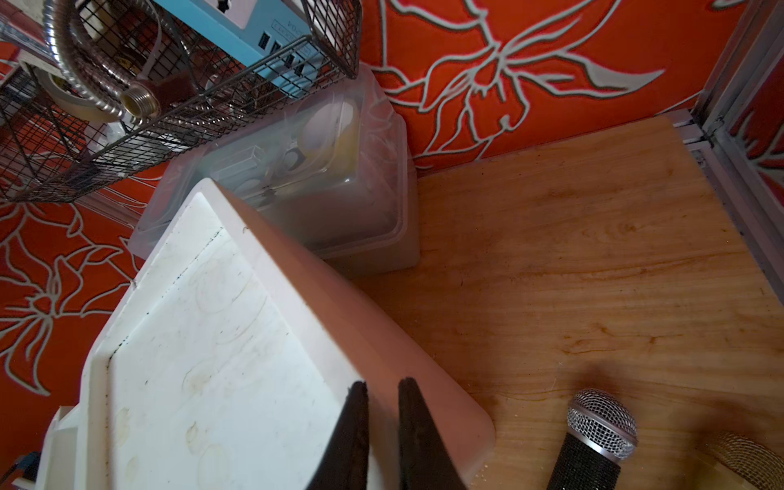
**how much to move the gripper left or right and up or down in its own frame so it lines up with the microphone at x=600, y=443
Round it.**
right 18 centimetres, down 16 centimetres

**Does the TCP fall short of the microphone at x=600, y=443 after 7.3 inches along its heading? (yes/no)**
no

